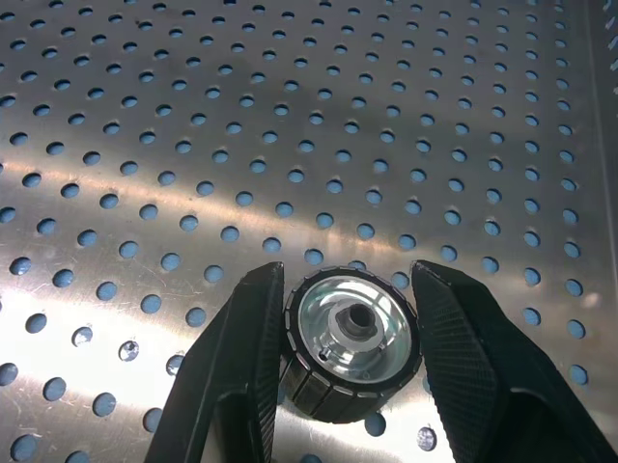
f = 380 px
* **roller position in the image:** (351, 344)
* **the surface at (307, 371) z-depth:** 9.2 centimeters
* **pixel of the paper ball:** not in frame
